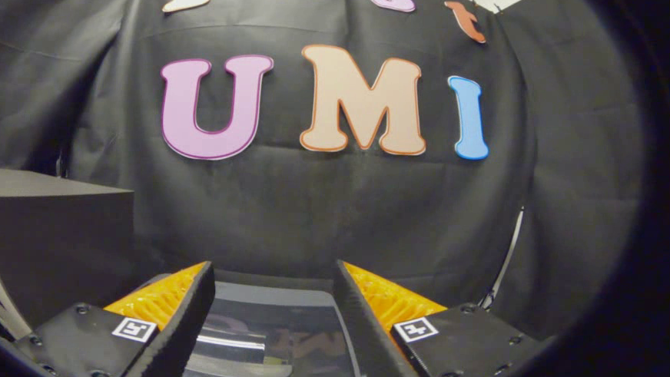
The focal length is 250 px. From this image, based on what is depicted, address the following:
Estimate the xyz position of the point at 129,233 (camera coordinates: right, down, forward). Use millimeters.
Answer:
(-353, 104, 328)

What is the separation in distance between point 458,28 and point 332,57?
591 millimetres

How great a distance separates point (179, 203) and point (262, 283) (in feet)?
1.03

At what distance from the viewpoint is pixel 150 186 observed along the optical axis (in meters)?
0.53

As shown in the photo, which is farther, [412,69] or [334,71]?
[412,69]

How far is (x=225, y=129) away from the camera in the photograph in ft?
1.71

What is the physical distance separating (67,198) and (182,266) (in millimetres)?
446

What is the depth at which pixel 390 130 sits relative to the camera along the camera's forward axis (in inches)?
23.17

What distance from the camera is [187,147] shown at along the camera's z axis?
0.52m

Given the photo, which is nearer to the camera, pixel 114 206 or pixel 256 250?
pixel 114 206

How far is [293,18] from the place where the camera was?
1.751 feet

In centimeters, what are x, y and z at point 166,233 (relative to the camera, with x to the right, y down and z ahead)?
(-42.7, 14.8, 53.8)

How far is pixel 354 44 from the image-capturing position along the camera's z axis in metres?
0.57

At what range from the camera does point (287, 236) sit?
0.57 m

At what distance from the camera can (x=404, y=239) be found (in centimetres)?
62.9

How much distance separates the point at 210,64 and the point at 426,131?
59.1 centimetres

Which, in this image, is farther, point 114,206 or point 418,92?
point 418,92

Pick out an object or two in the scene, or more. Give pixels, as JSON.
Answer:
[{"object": "washing machine", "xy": [268, 372]}]
